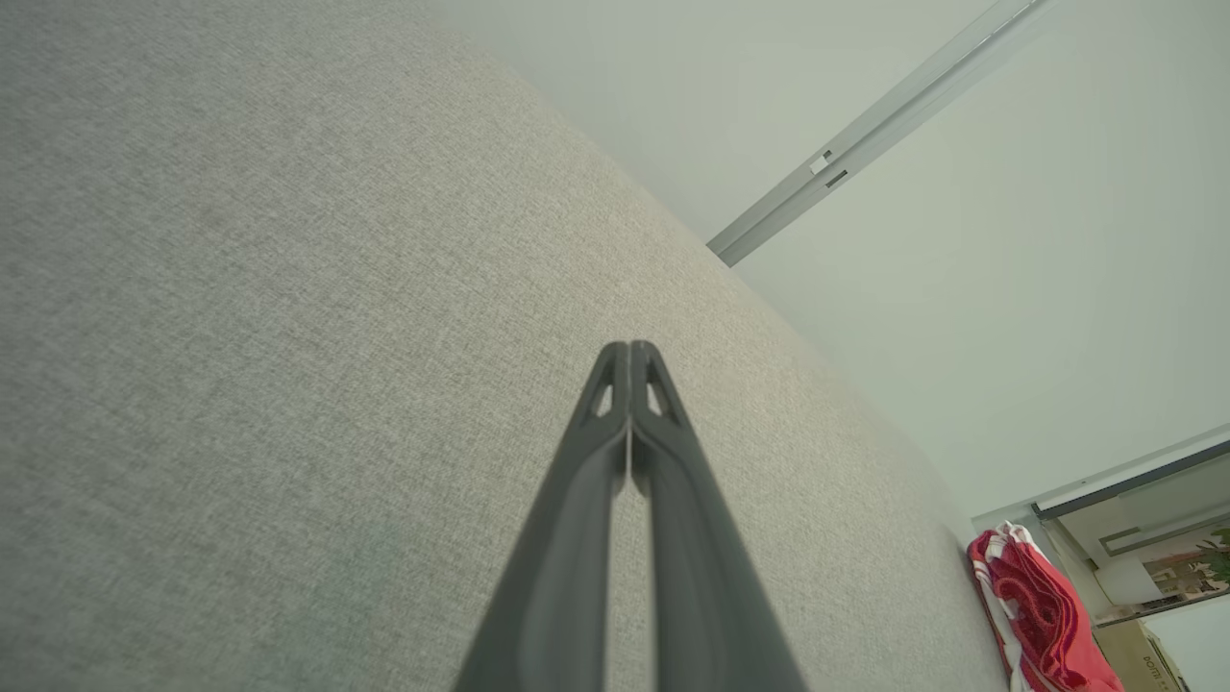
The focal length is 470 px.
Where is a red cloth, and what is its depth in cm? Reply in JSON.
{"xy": [1061, 652], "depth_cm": 35.1}
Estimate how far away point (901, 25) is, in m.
0.584
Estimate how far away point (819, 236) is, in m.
0.772
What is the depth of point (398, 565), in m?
0.140
